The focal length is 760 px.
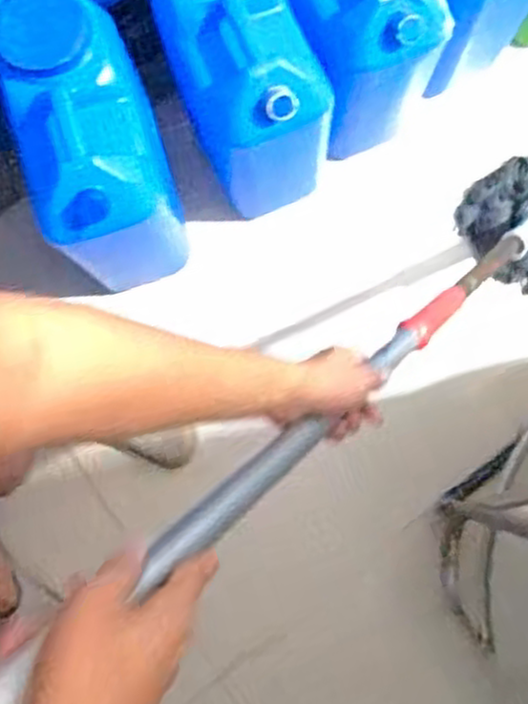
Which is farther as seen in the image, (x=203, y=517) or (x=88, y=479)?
(x=88, y=479)

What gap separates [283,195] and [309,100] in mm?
288

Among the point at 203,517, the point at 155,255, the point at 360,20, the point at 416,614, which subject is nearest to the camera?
the point at 203,517

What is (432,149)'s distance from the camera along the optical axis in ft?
4.119

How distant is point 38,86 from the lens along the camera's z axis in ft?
2.921

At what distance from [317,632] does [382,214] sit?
0.677 metres

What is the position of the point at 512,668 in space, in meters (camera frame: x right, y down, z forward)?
(0.359, 0.448, 1.156)

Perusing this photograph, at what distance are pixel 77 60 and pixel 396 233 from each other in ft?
1.970

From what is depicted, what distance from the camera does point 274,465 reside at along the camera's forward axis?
528mm

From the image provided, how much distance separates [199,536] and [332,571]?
0.839 metres

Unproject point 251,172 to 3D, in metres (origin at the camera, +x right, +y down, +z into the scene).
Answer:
(-0.017, -0.255, 1.040)

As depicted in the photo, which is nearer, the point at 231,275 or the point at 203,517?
the point at 203,517

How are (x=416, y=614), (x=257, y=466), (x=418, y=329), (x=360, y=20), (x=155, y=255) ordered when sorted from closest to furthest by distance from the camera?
1. (x=257, y=466)
2. (x=418, y=329)
3. (x=360, y=20)
4. (x=155, y=255)
5. (x=416, y=614)

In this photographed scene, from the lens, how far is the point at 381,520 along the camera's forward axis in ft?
4.040

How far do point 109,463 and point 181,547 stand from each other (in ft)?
2.769

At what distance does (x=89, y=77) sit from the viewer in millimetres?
898

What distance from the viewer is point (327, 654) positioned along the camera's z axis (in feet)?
4.295

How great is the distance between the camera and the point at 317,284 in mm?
1256

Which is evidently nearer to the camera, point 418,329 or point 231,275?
point 418,329

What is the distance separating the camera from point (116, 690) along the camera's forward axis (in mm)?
343

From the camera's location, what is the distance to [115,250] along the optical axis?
101.6cm

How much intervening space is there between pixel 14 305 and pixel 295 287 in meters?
0.934

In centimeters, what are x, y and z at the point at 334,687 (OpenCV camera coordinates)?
(11.5, 53.1, 130.1)
